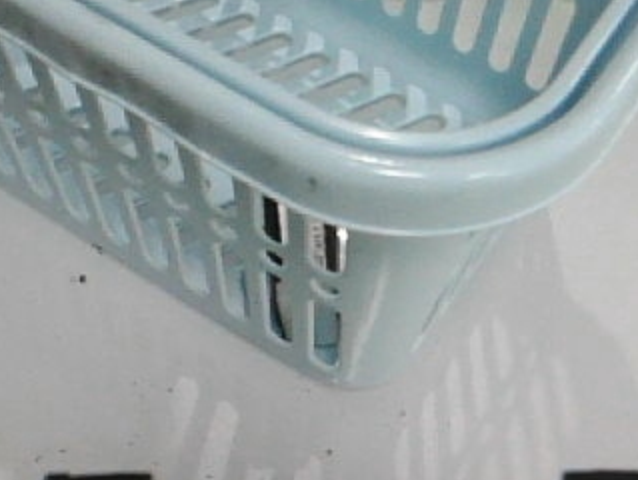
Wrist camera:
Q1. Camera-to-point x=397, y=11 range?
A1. 464mm

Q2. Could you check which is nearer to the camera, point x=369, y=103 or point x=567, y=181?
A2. point x=567, y=181

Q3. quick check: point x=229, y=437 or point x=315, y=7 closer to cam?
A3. point x=229, y=437

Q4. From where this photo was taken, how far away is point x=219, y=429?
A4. 378mm

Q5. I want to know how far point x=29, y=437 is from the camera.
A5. 373mm

